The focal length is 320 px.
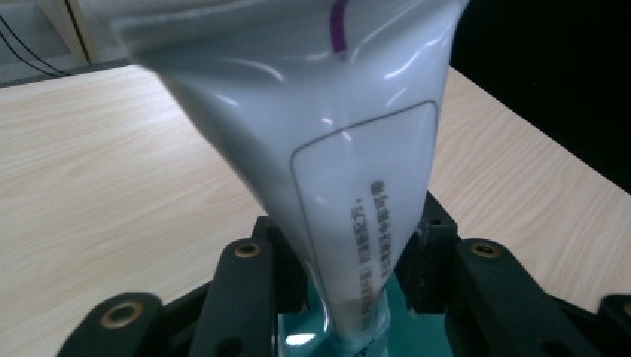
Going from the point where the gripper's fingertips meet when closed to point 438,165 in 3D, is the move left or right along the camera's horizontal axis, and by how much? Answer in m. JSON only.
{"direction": "right", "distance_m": 0.111}

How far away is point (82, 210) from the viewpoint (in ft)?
0.693

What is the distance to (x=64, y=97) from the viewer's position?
10.55 inches

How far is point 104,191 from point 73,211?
0.022m

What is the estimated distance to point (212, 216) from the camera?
0.751 ft

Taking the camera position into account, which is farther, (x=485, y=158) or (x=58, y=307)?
(x=485, y=158)

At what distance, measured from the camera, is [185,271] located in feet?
0.659

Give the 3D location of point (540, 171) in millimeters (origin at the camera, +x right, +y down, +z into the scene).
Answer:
(244, -8, 348)

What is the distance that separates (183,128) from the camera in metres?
0.275

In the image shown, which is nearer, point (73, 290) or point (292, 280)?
point (292, 280)

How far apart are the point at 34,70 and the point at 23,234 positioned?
4.122ft

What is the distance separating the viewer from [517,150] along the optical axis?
0.361 metres

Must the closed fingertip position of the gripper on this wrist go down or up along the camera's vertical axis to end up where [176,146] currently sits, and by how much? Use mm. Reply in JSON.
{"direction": "up", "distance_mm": 34}

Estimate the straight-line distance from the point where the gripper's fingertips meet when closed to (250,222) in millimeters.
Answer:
133

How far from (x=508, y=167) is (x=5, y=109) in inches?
17.90

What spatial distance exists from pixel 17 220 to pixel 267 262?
21.6cm

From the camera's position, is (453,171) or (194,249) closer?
(194,249)

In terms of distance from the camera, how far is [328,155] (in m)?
0.061

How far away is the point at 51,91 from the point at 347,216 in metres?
0.316

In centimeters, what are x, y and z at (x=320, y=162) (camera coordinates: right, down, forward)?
(0.1, -0.3, 6.1)

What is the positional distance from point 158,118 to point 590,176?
1.499ft

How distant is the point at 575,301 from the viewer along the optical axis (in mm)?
252

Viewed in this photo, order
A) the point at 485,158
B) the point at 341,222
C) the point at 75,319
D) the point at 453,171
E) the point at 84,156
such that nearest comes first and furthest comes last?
the point at 341,222
the point at 75,319
the point at 84,156
the point at 453,171
the point at 485,158

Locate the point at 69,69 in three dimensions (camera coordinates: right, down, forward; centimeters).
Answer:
(-88.5, -39.4, 115.0)

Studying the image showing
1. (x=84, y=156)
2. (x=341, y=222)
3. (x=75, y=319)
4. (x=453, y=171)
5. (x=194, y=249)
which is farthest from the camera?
(x=453, y=171)

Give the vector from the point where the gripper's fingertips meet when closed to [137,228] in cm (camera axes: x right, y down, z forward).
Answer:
(-12.7, 2.5, 9.9)

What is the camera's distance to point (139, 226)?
0.213m
